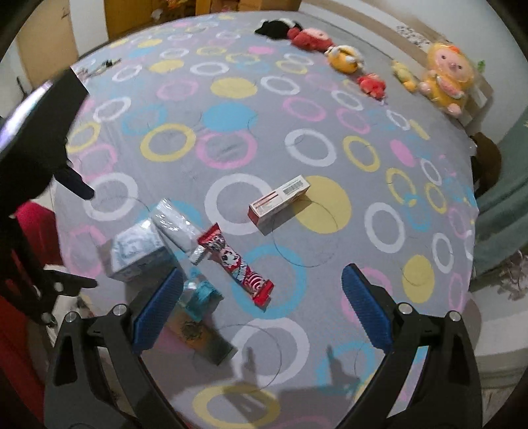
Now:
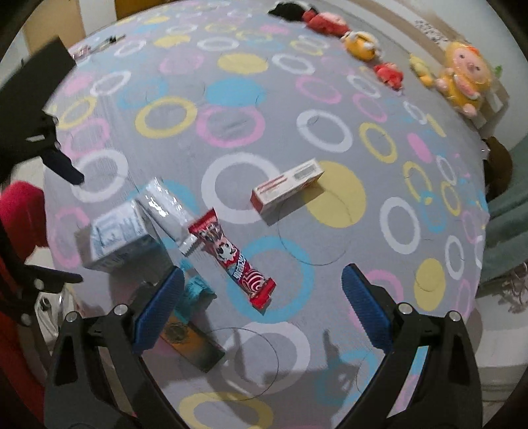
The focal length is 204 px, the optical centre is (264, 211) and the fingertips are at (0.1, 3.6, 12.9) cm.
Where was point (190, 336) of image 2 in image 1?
[203, 333]
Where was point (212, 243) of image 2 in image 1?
[218, 252]
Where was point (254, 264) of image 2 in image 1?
[254, 268]
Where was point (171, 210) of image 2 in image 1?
[180, 226]
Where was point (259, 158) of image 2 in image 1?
[253, 177]
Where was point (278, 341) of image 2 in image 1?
[279, 335]
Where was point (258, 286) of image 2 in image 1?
[259, 286]
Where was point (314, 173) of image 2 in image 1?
[302, 187]
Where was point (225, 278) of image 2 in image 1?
[230, 281]
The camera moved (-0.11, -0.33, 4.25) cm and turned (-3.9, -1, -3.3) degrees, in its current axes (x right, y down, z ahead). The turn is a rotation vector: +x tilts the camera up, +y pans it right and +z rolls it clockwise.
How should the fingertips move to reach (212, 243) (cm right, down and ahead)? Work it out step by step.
Match in image 1: (218, 252)
Lens distortion: small
Corrected for the turn = (218, 252) rotated by (3.9, 1, 3.3) degrees = (220, 235)
Parallax in x = 220 − 212 = 8 px, too small to triangulate
Depth by eye ≈ 20.8 cm
Right of the camera ≈ -5.5 cm
Down from the camera ≈ 3.3 cm
From the fingertips = (right, down, depth) − fingertips = (-5.5, 3.3, 20.8) − (0.1, 3.6, 12.9) = (-5.6, -0.3, 7.9) cm
Is that point where the fingertips would close? no
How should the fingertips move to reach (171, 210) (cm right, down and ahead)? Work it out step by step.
Match in image 1: (180, 226)
Lens distortion: too large to triangulate
Depth by eye ≈ 22.6 cm
Right of the camera ≈ -11.2 cm
Down from the camera ≈ -0.2 cm
From the fingertips = (right, down, depth) − fingertips = (-11.2, -0.2, 22.6) − (0.1, 3.6, 12.9) = (-11.3, -3.8, 9.7) cm
Is that point where the fingertips would close? no
